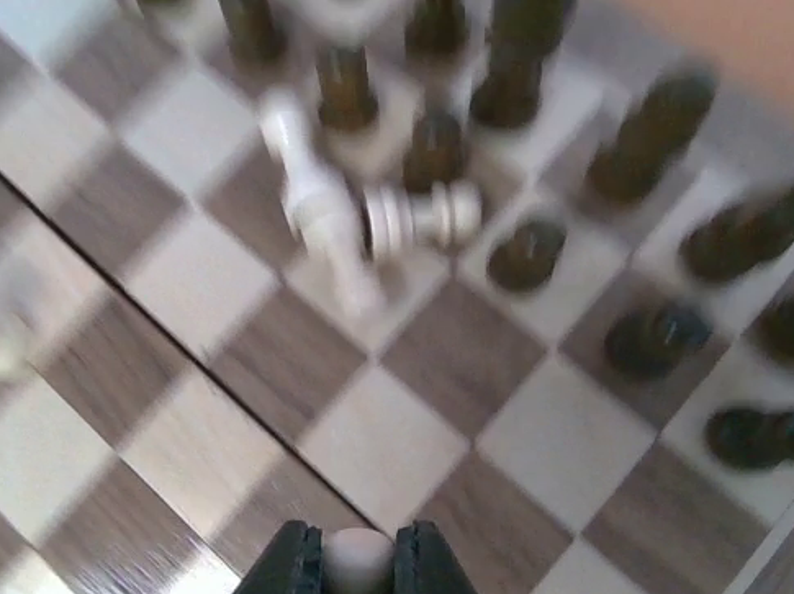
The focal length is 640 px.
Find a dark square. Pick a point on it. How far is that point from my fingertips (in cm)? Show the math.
Where the fingertips would meet: at (362, 549), depth: about 9.6 cm
Dark square: at (460, 354), depth: about 15.2 cm
Ahead = object depth - fingertip depth = 15.2 - 9.6 = 5.6 cm
Right of the fingertips: about 2.4 cm
Down from the fingertips: about -2.7 cm
Straight-line distance = sqrt(ahead^2 + right^2 + down^2) = sqrt(5.6^2 + 2.4^2 + (-2.7)^2) = 6.7 cm
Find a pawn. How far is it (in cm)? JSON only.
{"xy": [752, 439], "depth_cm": 13.1}
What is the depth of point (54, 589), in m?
0.15
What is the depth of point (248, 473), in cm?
15.1
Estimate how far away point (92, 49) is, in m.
0.17
